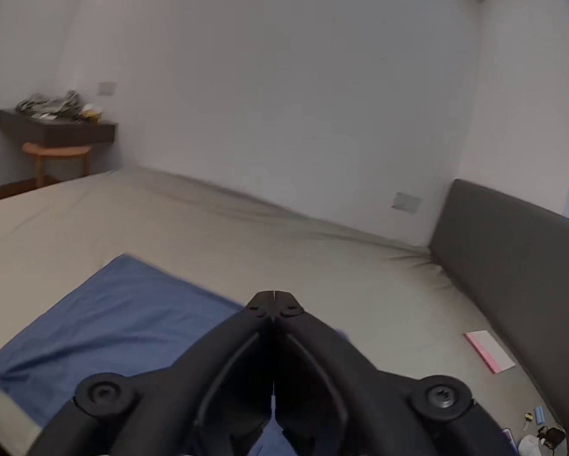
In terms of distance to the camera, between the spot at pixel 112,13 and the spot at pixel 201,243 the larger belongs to the spot at pixel 112,13.
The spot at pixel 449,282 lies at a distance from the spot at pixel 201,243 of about 46.1 inches.
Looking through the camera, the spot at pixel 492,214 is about 34.8 inches away.
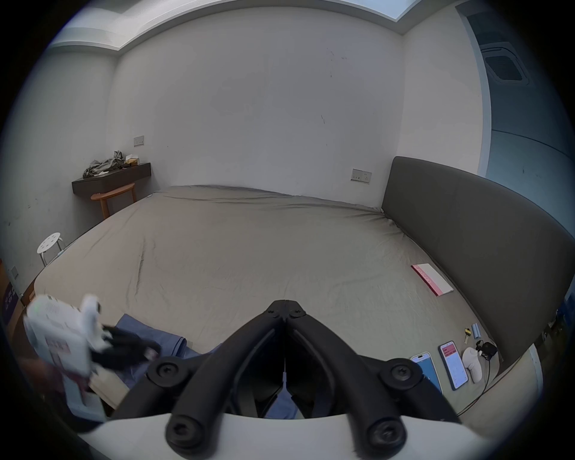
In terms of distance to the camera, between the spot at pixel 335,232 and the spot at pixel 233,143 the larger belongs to the spot at pixel 233,143.
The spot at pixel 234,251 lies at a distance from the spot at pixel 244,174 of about 35.4 inches.
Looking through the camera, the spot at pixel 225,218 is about 34.3 inches away.
